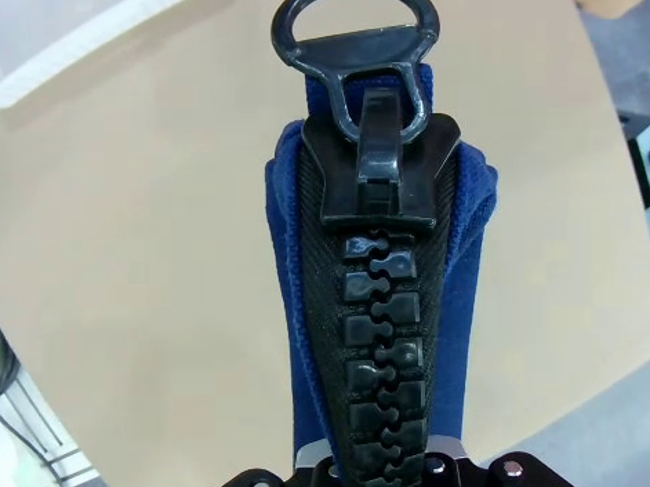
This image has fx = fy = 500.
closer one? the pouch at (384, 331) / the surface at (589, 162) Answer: pouch at (384, 331)
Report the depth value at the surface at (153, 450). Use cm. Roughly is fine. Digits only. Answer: 42
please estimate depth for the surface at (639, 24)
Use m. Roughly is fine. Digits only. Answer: 1.29
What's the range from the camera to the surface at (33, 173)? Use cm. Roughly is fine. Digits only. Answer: 37
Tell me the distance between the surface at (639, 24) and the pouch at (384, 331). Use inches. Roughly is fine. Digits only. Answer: 68
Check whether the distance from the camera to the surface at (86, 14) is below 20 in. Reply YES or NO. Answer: YES.
